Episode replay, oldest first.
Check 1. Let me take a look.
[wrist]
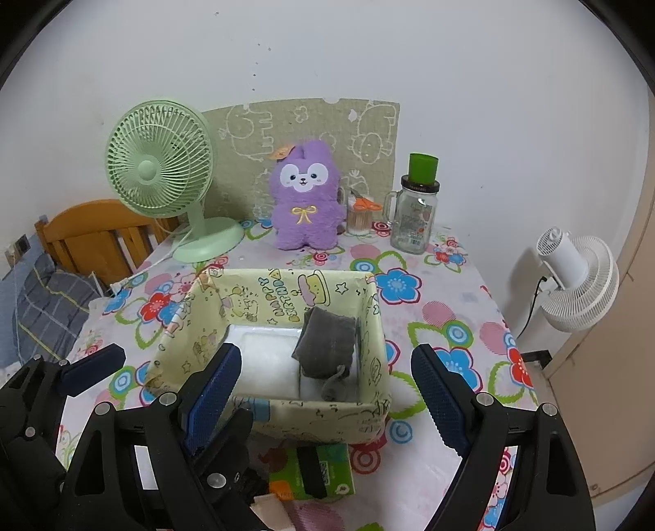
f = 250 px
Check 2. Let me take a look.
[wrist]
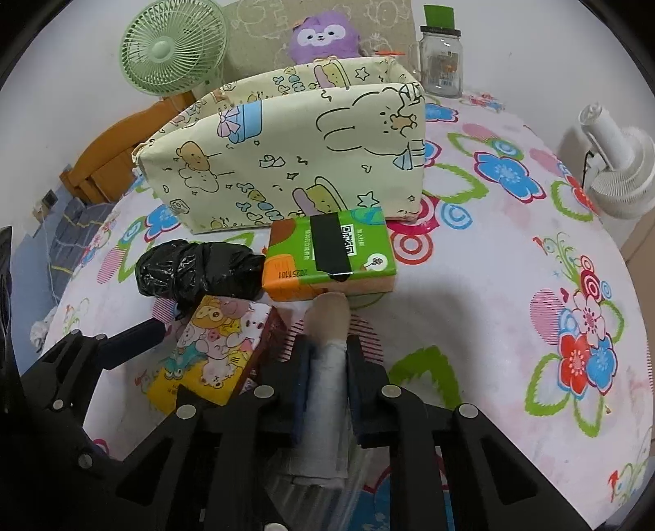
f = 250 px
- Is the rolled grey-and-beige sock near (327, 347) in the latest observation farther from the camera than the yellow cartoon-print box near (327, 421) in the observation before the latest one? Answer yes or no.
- no
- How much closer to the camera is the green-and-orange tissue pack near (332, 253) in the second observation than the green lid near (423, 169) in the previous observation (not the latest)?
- 24 cm
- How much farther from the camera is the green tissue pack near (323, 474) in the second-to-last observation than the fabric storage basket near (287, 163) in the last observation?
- 3 cm
